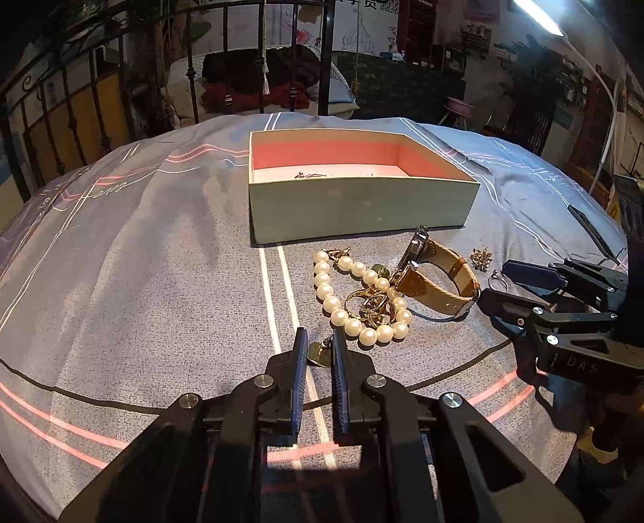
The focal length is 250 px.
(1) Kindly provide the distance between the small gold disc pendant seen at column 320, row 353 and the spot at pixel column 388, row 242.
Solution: 10.8 cm.
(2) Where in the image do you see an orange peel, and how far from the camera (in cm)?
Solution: This image doesn't seem to have an orange peel in it.
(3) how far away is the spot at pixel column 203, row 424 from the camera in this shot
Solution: 6.1 cm.
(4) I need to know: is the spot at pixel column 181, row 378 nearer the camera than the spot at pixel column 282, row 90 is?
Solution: Yes.
